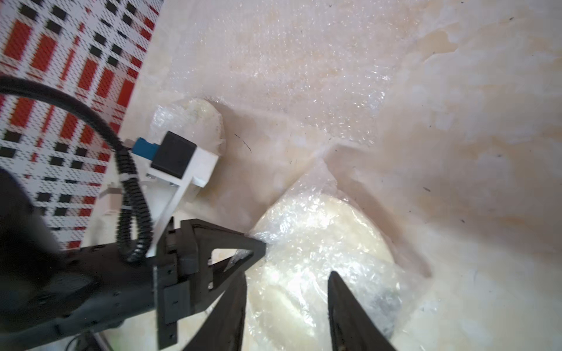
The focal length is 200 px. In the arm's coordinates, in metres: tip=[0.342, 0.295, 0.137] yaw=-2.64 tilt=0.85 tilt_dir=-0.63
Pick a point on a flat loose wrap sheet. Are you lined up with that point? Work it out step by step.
Flat loose wrap sheet: pixel (289, 60)
Going straight down, the gripper lands at: (335, 259)
Gap right in the image ≈ -0.049 m
Gap up in the image ≈ 0.252 m
Image right, in the arm's axes = (cos(yaw), sin(yaw)) = (cos(-2.64), sin(-2.64)) = (-0.877, -0.481)
Image up, in the arm's axes = (-sin(yaw), cos(yaw)) = (0.481, -0.877)
Move = gap right × image right + gap up × image up = -0.049 × (-0.877, -0.481) + 0.252 × (0.481, -0.877) = (0.164, -0.197) m
Target = tip + move = (0.342, 0.295) + (0.164, -0.197) = (0.506, 0.098) m
Length of the move = √(0.164² + (-0.197)²) = 0.256 m
Lined up (within 0.02 m)? 0.256 ≥ 0.02, so no
